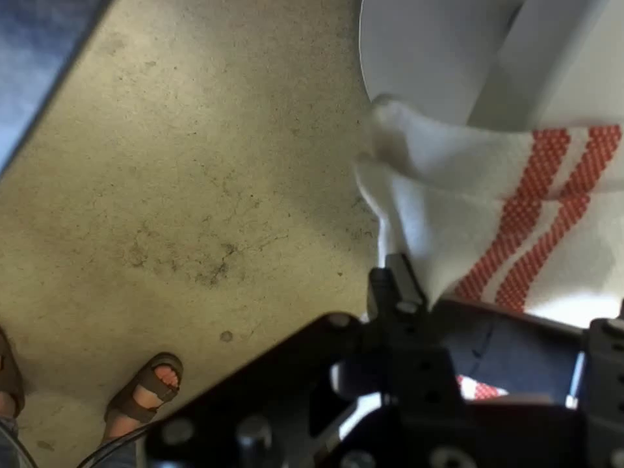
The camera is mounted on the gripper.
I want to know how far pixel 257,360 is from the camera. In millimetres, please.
About 105 mm.
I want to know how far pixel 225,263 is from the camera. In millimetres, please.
About 1117 mm.
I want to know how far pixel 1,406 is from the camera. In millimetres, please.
About 1122 mm.
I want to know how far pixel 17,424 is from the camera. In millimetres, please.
About 1291 mm.
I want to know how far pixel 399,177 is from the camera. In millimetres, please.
About 148 mm.
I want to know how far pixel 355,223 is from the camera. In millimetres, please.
About 1109 mm.
